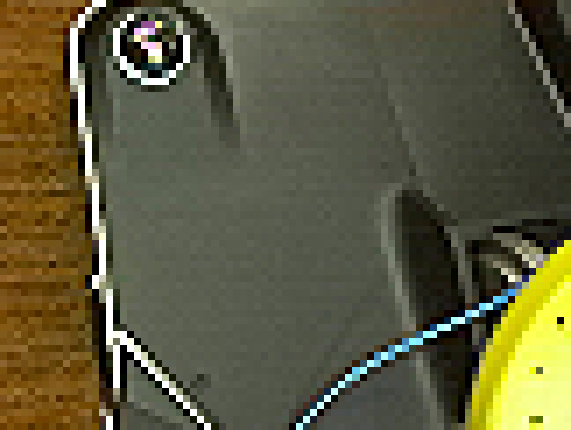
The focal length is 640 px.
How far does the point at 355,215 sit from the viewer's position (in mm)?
450

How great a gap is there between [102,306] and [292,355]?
123 mm

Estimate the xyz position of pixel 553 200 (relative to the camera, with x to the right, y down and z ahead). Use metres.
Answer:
(0.225, -0.012, 0.516)

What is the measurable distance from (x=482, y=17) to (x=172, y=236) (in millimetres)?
361

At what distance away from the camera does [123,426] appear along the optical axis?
0.441 metres

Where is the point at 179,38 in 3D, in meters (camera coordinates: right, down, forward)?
(-0.073, -0.124, 0.456)

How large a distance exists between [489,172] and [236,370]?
26.3 cm

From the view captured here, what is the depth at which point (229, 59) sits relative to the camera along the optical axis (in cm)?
47.3

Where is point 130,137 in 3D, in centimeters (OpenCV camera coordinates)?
(-10.3, -5.3, 44.4)

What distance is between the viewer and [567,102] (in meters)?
0.547

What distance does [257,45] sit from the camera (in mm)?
481

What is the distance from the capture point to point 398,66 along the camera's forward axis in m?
0.543

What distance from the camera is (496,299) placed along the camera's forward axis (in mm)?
380

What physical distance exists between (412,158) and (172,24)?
0.209 metres

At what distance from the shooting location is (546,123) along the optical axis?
0.544 metres

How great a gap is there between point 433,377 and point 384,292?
64 millimetres

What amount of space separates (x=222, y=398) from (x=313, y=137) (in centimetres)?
18.9

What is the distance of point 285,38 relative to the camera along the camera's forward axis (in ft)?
1.598
